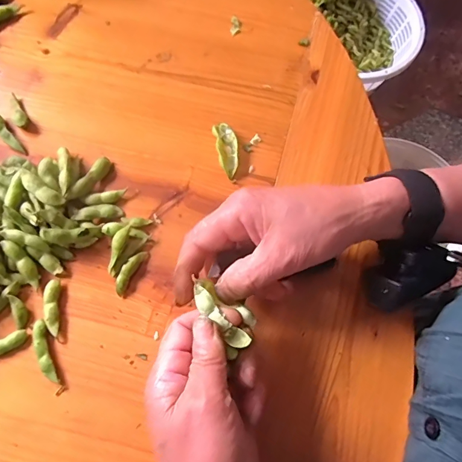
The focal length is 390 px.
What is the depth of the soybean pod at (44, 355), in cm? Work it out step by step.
Edges: (37, 320), (53, 382)
Real size ≈ 4.8 cm
Size in pixels = √((53 − 37)² + (382 − 320)²) = 64 px
Distance = focal length × real size / size in pixels = 390 × 4.8 / 64 = 29.2 cm
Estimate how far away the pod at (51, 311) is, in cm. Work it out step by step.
Edges: (56, 278), (53, 336)
Real size ≈ 4.5 cm
Size in pixels = √((56 − 53)² + (336 − 278)²) = 58 px
Distance = focal length × real size / size in pixels = 390 × 4.5 / 58 = 30.3 cm
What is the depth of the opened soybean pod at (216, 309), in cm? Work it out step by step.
Edges: (192, 277), (250, 345)
Real size ≈ 6.0 cm
Size in pixels = √((250 − 192)² + (345 − 277)²) = 89 px
Distance = focal length × real size / size in pixels = 390 × 6.0 / 89 = 26.3 cm
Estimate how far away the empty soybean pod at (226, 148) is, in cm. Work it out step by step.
Edges: (219, 123), (233, 181)
Real size ≈ 5.3 cm
Size in pixels = √((233 − 219)² + (181 − 123)²) = 60 px
Distance = focal length × real size / size in pixels = 390 × 5.3 / 60 = 34.5 cm
